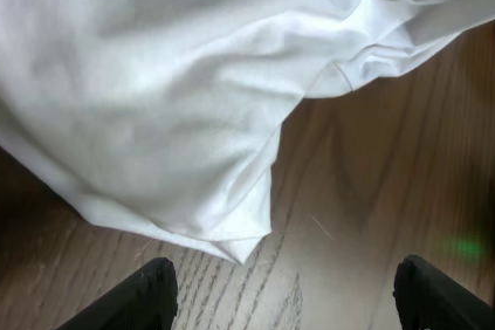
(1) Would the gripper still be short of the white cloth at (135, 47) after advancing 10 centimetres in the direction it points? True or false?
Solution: false
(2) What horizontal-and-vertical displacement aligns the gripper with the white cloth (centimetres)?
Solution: left: 5.4 centimetres; up: 4.3 centimetres
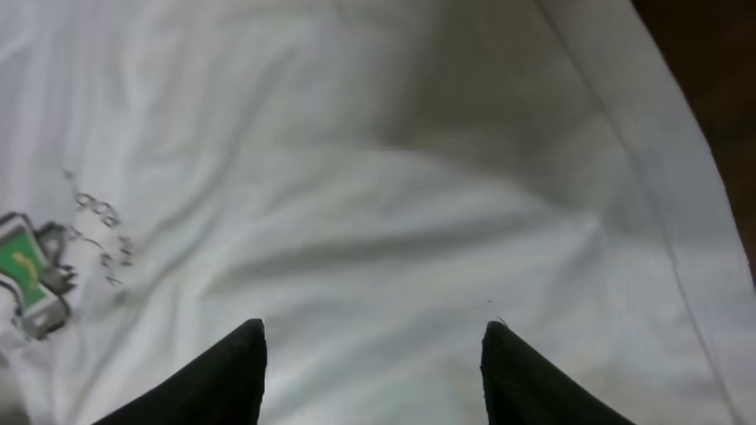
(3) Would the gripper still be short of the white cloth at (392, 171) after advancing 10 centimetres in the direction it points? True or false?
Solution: false
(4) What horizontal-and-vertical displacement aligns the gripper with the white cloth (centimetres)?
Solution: right: 0.7 centimetres; up: 1.8 centimetres
